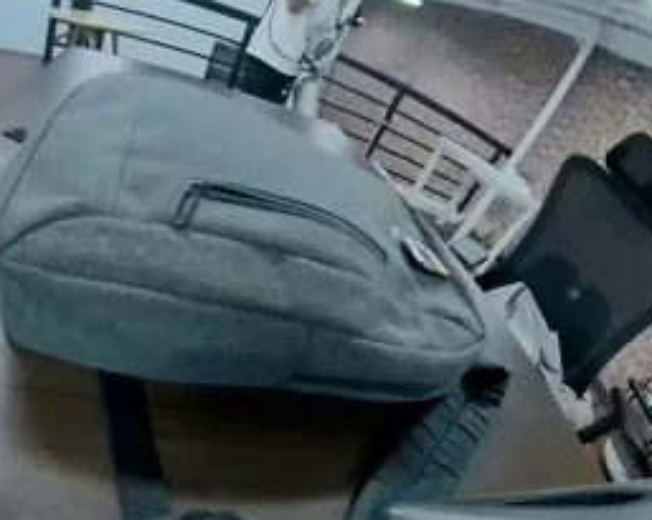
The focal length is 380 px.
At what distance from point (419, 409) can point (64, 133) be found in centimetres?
37.4

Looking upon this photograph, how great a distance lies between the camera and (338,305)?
0.24m

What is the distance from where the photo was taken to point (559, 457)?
40.9 cm

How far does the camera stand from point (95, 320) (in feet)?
0.58

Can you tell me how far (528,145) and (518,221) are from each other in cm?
100.5

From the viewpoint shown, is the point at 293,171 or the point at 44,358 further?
the point at 293,171

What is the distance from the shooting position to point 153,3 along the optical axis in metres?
2.92

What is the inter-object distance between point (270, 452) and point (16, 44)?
14.473ft

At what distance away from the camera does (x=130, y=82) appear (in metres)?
0.31

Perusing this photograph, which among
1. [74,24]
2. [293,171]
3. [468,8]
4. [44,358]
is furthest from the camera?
[468,8]

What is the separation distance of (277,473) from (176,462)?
6.6cm

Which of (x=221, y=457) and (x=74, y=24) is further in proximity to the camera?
(x=74, y=24)

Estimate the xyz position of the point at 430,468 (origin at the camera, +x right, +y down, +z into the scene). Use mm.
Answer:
(89, 159, 282)

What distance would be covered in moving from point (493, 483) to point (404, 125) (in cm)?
404.5

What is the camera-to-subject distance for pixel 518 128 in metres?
3.89

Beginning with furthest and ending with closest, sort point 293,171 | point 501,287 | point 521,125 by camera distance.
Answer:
point 521,125 → point 501,287 → point 293,171

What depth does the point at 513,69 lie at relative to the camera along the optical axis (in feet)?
13.16

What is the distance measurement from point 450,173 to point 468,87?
5.012 feet

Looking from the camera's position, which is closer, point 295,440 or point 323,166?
point 295,440

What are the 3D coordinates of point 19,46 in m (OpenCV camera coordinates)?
(-2.784, -2.231, 2.740)

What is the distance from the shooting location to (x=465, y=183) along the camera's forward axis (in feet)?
11.79

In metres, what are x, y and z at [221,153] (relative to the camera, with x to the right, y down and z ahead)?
(-0.072, -0.079, 0.268)

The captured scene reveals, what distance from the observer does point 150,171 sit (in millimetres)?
223
